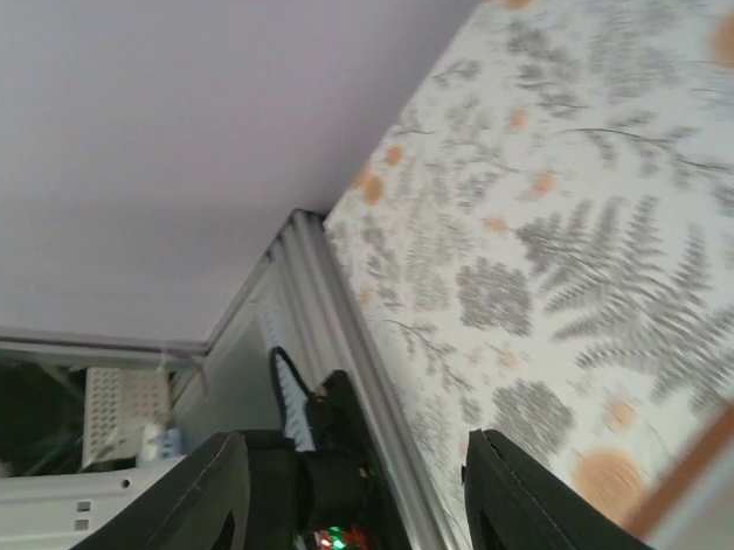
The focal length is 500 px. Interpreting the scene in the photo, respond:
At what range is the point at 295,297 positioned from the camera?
564 mm

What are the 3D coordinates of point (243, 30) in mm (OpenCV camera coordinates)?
(-103, -204, 415)

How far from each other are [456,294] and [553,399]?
0.354 feet

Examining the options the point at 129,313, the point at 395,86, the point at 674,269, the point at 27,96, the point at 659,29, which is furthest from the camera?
the point at 129,313

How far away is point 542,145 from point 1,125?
1.410 ft

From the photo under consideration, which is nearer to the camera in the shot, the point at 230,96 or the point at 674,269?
the point at 674,269

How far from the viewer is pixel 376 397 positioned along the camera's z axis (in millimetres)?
433

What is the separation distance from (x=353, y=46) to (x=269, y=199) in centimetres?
19.1

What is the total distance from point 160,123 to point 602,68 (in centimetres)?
36.3

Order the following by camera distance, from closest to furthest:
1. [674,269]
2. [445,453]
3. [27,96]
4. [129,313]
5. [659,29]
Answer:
[674,269], [659,29], [445,453], [27,96], [129,313]

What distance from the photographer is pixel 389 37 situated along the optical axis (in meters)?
0.454

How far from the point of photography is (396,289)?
17.32 inches

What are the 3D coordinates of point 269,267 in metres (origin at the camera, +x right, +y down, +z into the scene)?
(-0.122, -0.009, 0.622)

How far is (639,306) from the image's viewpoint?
0.281m

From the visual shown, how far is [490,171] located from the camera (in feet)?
1.246

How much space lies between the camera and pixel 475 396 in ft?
1.173

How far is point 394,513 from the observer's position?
1.266 ft

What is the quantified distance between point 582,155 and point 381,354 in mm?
226

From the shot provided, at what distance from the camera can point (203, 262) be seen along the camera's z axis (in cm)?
60.7

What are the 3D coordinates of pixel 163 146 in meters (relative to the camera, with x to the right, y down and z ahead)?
(-0.194, -0.122, 0.471)

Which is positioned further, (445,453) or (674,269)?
(445,453)

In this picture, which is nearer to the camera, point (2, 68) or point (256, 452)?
point (256, 452)

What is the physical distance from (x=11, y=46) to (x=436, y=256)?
0.361m
